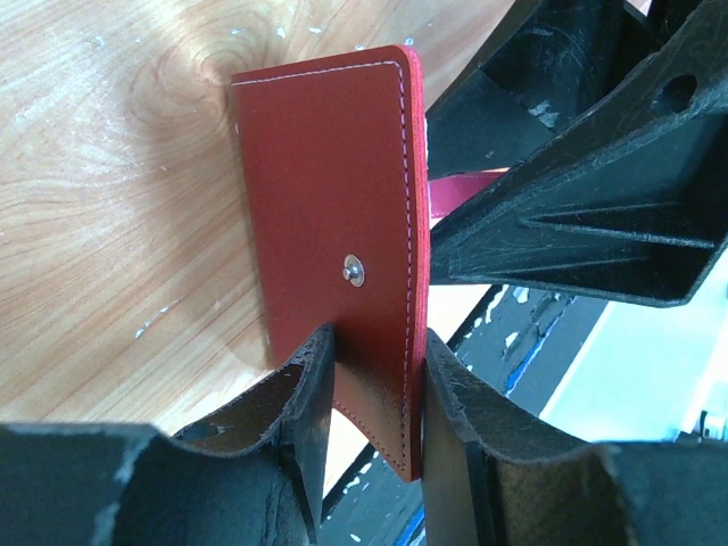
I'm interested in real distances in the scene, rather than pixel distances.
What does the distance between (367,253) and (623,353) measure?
411 mm

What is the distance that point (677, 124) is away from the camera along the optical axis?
0.10 m

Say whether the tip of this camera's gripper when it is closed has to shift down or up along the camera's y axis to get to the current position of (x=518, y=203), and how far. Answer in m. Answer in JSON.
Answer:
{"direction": "up", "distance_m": 0.037}

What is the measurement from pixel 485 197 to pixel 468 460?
0.08 meters

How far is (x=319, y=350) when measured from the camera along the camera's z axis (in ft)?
0.38

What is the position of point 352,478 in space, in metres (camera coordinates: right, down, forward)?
(-0.005, 0.096, 0.230)

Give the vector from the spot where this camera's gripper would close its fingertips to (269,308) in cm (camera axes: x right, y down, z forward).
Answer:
(-3.7, -0.6, 2.6)

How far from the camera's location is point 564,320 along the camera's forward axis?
13.47 inches

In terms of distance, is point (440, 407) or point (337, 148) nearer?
point (440, 407)

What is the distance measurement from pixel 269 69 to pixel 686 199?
0.12 m

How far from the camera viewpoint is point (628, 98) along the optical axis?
106 mm

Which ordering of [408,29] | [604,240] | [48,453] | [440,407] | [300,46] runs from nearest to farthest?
1. [48,453]
2. [440,407]
3. [604,240]
4. [300,46]
5. [408,29]

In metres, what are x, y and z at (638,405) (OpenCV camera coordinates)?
(0.293, 0.141, 0.511)

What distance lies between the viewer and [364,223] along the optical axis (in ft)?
0.38

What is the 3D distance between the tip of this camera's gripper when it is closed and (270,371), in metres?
0.06

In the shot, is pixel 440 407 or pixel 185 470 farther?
pixel 440 407

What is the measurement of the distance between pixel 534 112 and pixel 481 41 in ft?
0.27

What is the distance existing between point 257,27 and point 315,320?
0.310 ft

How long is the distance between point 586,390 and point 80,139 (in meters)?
0.39

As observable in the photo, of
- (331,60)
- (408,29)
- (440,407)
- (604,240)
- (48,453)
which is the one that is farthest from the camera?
(408,29)

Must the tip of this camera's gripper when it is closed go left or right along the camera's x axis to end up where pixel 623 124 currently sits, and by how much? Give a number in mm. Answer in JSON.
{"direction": "right", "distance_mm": 54}

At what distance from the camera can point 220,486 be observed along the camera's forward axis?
0.04m

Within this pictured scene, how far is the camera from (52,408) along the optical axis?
0.455 ft

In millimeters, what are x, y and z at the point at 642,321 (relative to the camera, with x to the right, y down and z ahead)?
(266, 46, 459)

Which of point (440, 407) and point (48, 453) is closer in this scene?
point (48, 453)

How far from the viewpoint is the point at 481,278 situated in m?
0.14

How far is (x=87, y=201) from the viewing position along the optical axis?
0.442 feet
